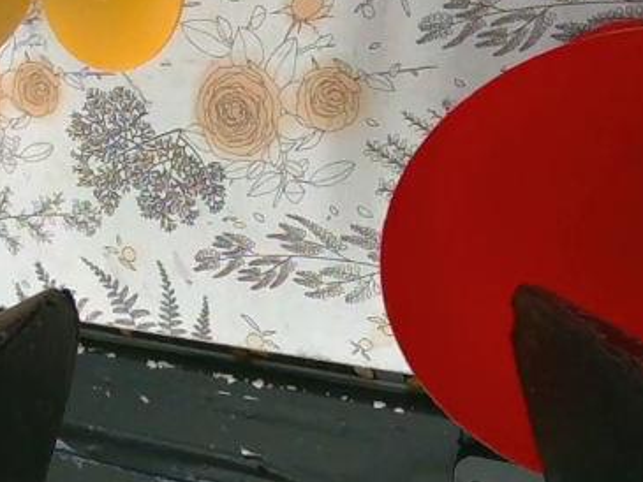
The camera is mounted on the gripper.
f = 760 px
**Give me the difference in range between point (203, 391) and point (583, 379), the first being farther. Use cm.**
24.9 cm

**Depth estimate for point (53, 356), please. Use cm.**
13.4 cm

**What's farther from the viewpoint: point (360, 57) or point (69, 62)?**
point (69, 62)

